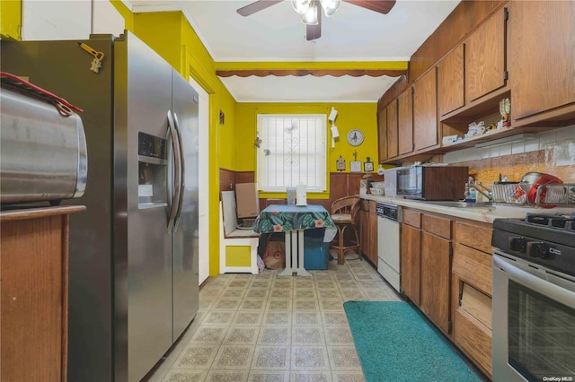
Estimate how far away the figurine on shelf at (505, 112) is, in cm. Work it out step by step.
Opposite edges: (504, 98), (504, 127)
True size: about 21.1 cm
Size in pixels = 127 - 98 = 29 px
Focal length: about 260 px
Depth = focal length * true size / size in pixels = 260 * 21.1 / 29 = 189.2 cm
